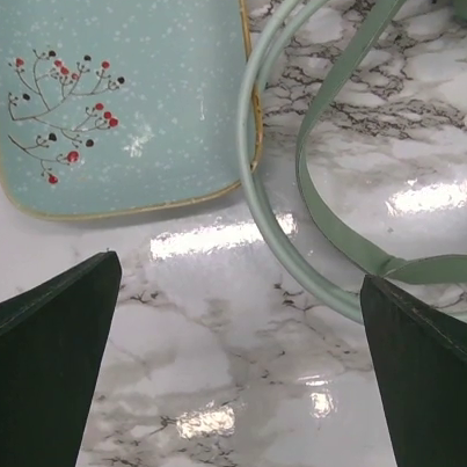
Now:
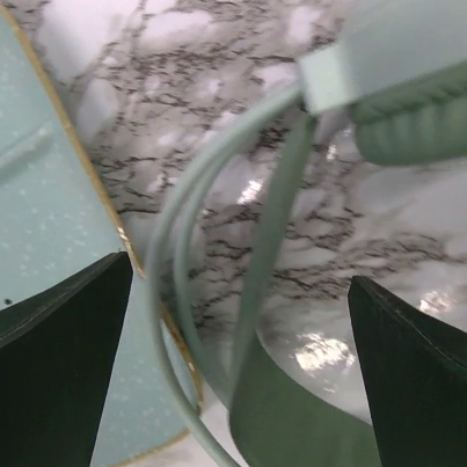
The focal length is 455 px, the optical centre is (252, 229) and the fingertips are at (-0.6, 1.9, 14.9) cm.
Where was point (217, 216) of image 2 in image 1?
[301, 49]
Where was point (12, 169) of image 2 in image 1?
out of view
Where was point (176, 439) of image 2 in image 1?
[219, 193]
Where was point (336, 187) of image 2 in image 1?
[399, 54]
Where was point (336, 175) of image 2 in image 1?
[401, 46]
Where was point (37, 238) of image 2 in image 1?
[143, 12]
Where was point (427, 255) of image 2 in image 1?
[450, 121]
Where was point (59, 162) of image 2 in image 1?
out of view
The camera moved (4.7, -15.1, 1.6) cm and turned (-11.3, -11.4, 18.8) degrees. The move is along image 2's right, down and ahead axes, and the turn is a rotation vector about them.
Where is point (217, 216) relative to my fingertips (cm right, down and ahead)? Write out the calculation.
Match in image 1: (301, 49)
Lens distortion: small
Corrected for the turn = (301, 49) rotated by (11.3, 11.4, -18.8) degrees = (318, -95)
Shift in y = -95 − 216 = -311 px
Pixels from centre = -95 − 229 = -324 px
Depth = (focal length × move down − pixels from centre × move ahead) ÷ shift = (455 × (-15.1) − (-324) × 1.6) ÷ (-311) = (-6870.5 − (-518.4)) ÷ (-311) = -6352.1 ÷ (-311) = 20.4 cm
Right of the camera = (x − centre x) × depth ÷ focal length = (217 − 252) × 20.4 ÷ 455 = -1.6 cm
Down from the camera = (y − centre y) × depth ÷ focal length = (216 − 229) × 20.4 ÷ 455 = -0.6 cm
From the fingertips = (right, down, depth) − fingertips = (-1.6, -0.6, 20.4) − (-0.6, 1.9, 14.9) = (-1.0, -2.5, 5.5) cm
Would the fingertips close on that exact spot? no
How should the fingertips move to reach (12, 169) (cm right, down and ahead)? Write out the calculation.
Match in image 1: out of view, so can't triangulate
Depth ≈ 21.0 cm
Right of the camera = (x − centre x) × depth ÷ focal length = (12 − 252) × 21.0 ÷ 455 = -11.1 cm
Down from the camera = (y − centre y) × depth ÷ focal length = (169 − 229) × 21.0 ÷ 455 = -2.8 cm
From the fingertips = (right, down, depth) − fingertips = (-11.1, -2.8, 21.0) − (-0.6, 1.9, 14.9) = (-10.5, -4.7, 6.1) cm
Would the fingertips close on that exact spot? no
